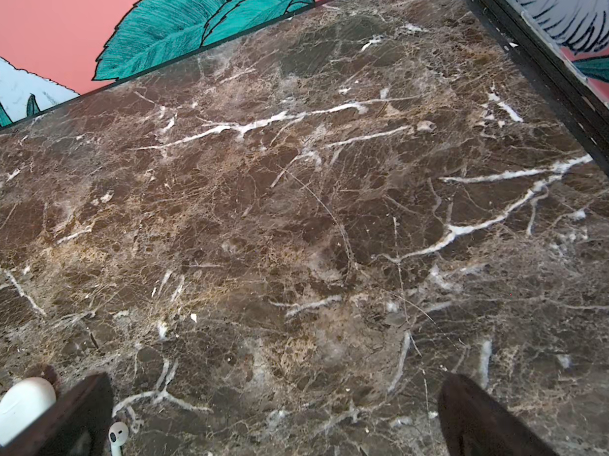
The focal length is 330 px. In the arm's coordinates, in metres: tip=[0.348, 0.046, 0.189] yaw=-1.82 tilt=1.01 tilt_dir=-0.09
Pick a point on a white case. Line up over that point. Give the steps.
White case: at (23, 408)
Going straight down, the gripper lands at: (328, 400)
Gap right in the picture ≈ -0.252 m
Gap up in the picture ≈ -0.004 m
Picture right, in the arm's axes = (cos(yaw), sin(yaw)) = (cos(-1.82), sin(-1.82)) = (-0.247, -0.969)
Picture up, in the arm's axes = (-sin(yaw), cos(yaw)) = (0.969, -0.247)
Move = gap right · picture right + gap up · picture up = -0.252 · (-0.247, -0.969) + (-0.004) · (0.969, -0.247) = (0.058, 0.245) m
Target = tip + move = (0.348, 0.046) + (0.058, 0.245) = (0.406, 0.291) m
Distance to move = √(0.058² + 0.245²) = 0.252 m
Already lined up (within 0.02 m)? 0.252 ≥ 0.02, so no
